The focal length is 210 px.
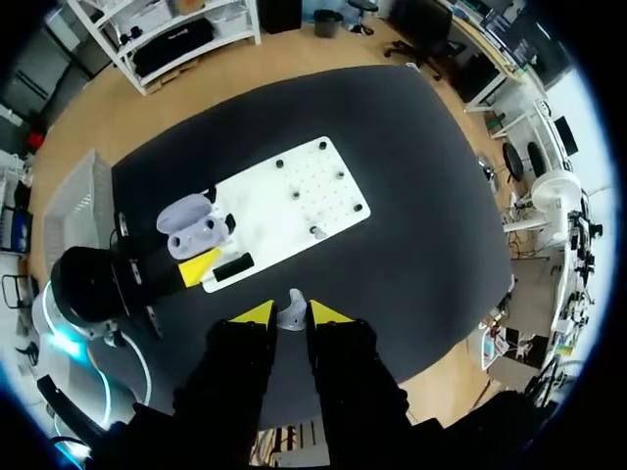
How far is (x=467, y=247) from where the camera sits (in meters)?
0.332

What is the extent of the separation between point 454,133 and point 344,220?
1.251 ft

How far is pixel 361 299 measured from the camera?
0.314 metres

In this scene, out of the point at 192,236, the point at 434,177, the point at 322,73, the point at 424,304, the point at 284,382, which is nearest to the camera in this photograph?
the point at 192,236

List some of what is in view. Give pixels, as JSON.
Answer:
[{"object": "small lavender earbud", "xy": [291, 313]}]

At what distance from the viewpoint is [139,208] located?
12.57 inches

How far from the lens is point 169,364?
0.279m

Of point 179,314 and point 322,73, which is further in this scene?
point 322,73

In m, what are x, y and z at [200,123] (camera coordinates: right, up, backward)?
(-0.201, 0.211, -0.344)

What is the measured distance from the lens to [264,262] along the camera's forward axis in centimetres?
31.1

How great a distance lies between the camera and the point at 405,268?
32.2cm

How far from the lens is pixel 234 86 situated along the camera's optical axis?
1194 mm

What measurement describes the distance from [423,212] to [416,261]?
91 mm

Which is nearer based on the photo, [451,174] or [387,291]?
[387,291]

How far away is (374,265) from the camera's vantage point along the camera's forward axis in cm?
32.0

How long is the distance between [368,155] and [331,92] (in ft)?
0.531

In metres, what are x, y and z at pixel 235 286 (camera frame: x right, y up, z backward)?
(-0.102, -0.091, -0.307)

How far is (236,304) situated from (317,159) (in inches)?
10.68
